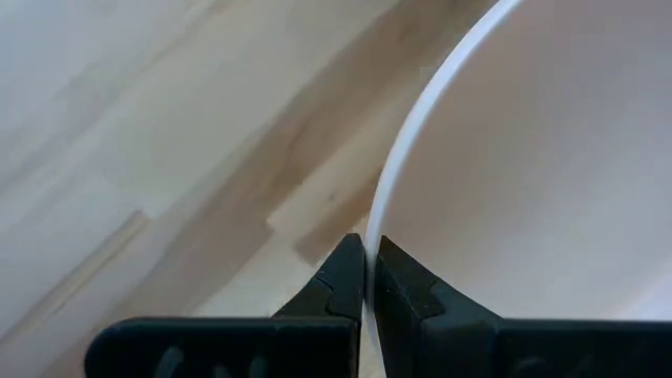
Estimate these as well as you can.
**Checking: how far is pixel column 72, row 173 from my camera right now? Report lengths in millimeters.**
192

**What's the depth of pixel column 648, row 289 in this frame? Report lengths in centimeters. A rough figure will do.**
15

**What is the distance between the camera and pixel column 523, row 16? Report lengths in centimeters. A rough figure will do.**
9

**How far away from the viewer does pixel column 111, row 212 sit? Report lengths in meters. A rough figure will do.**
0.20

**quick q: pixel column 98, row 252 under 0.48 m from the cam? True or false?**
True

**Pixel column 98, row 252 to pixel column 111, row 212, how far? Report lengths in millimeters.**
25

